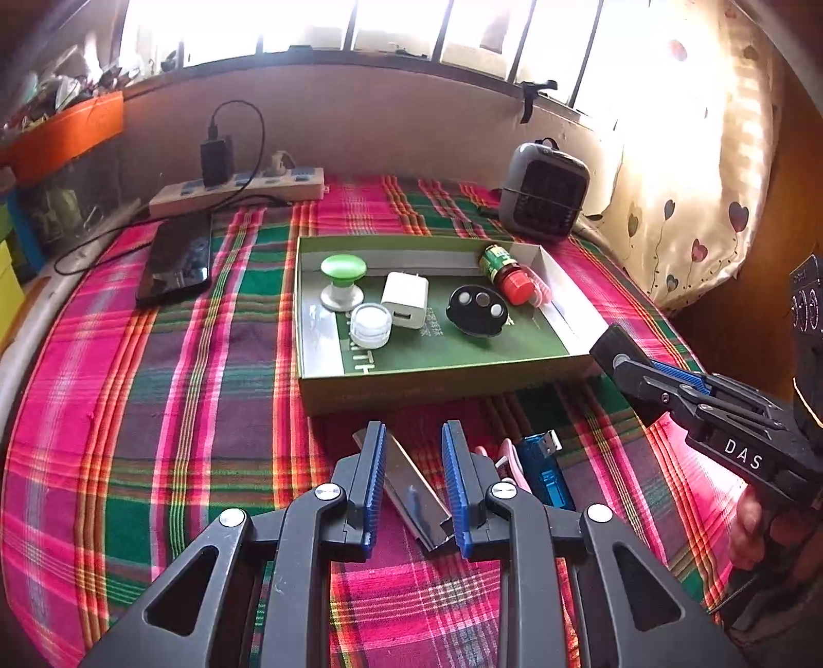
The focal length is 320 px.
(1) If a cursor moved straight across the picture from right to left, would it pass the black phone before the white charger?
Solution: no
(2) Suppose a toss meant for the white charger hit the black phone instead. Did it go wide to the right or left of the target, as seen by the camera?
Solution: left
